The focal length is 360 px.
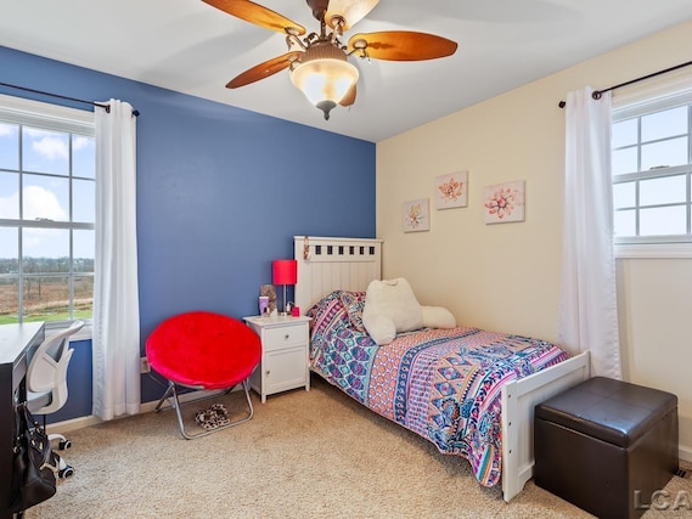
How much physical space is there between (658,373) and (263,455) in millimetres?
2424

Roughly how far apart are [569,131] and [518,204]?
1.94ft

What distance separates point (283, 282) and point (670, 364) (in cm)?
270

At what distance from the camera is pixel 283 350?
9.74 feet

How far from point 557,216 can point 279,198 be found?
2306mm

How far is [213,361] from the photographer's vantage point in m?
2.62

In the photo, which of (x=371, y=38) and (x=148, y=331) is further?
(x=148, y=331)

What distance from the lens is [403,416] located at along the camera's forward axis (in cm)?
224

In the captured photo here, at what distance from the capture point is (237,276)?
3.15 m

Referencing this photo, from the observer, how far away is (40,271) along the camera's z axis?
2.35 metres

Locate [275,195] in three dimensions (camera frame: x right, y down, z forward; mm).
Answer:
(-676, -613, 3354)

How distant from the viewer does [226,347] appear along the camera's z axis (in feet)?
8.99

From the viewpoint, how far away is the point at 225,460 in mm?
2047

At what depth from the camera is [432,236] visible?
11.5 ft

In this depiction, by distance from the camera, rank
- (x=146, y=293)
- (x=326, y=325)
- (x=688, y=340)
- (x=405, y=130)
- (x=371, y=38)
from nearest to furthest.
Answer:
(x=371, y=38) → (x=688, y=340) → (x=146, y=293) → (x=326, y=325) → (x=405, y=130)

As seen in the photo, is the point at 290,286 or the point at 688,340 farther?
the point at 290,286

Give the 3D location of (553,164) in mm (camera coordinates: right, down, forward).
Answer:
(1500, -687, 2643)

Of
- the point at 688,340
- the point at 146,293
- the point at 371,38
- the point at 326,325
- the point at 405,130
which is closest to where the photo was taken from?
the point at 371,38

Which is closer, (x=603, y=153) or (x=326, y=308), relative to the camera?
(x=603, y=153)

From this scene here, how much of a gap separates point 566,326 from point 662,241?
743 mm

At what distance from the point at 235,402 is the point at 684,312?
3.07 m

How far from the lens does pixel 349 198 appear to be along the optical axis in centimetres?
392

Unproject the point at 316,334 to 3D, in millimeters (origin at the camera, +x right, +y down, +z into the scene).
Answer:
(-265, 671, 3159)
